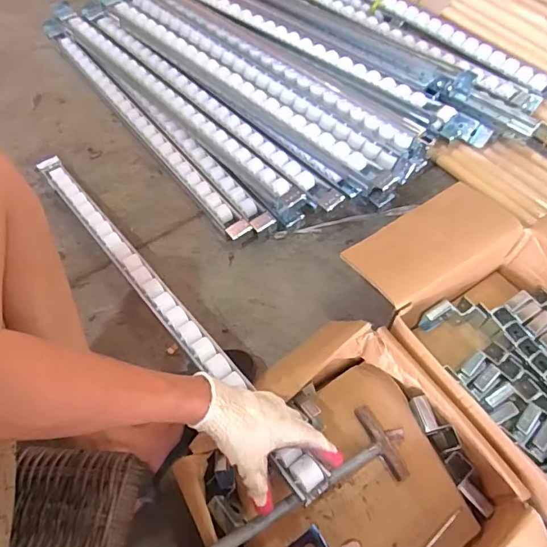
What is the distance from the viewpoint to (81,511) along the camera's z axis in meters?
0.464

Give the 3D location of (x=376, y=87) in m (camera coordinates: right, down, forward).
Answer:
(0.216, -0.391, 0.953)

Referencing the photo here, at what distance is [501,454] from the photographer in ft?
1.867

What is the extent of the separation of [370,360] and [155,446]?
324 mm

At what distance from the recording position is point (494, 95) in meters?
0.976

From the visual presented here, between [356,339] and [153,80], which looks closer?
[356,339]

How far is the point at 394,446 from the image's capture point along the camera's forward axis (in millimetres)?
628

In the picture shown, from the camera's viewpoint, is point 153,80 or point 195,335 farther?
point 153,80

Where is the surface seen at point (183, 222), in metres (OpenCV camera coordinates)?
(-0.180, -0.102, 0.910)

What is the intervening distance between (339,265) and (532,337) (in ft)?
1.109

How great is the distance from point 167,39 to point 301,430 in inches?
37.02

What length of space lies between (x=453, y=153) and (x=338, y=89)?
0.288 m

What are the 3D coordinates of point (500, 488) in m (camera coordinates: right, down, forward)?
(0.288, 0.272, 0.576)

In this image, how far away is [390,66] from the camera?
0.979m

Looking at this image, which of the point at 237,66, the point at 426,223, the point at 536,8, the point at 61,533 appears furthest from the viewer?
the point at 536,8

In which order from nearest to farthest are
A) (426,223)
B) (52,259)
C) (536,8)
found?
(52,259) < (426,223) < (536,8)

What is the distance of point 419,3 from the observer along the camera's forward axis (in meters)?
1.231

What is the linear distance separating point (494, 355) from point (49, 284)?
650 millimetres

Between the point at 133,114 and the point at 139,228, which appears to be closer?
the point at 139,228

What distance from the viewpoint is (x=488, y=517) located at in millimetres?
591

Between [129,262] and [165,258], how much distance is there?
0.122 meters

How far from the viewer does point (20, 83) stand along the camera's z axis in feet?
3.901

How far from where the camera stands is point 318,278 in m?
0.837
